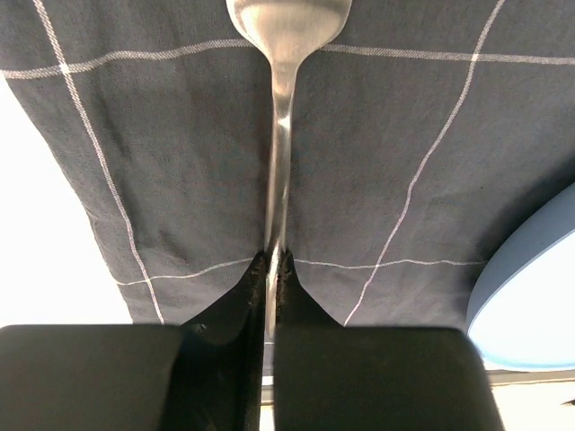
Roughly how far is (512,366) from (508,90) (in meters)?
0.177

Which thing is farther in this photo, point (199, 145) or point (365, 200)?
point (365, 200)

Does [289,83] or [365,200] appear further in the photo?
[365,200]

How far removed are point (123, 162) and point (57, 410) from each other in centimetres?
8.7

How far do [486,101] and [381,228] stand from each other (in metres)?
0.056

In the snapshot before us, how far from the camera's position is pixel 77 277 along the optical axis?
0.490 ft

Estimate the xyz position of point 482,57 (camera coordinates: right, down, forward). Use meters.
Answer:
(0.049, -0.040, 0.088)

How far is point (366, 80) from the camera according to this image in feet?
0.294

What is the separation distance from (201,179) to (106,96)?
0.112ft

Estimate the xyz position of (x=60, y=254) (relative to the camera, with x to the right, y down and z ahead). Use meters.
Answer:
(-0.088, 0.014, 0.136)

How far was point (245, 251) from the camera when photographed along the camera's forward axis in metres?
0.138

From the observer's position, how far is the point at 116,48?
0.080 meters

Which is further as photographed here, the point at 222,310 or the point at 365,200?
the point at 365,200

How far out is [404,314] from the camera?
19.3 cm

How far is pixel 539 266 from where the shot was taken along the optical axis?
0.440 feet

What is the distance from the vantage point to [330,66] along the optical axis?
0.284 ft

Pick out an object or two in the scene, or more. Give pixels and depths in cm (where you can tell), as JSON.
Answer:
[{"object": "silver utensil", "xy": [280, 135], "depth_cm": 9.7}, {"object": "dark grey mat", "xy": [180, 180], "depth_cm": 11.0}, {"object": "blue plate", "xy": [539, 296]}]

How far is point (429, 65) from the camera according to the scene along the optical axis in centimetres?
8.8
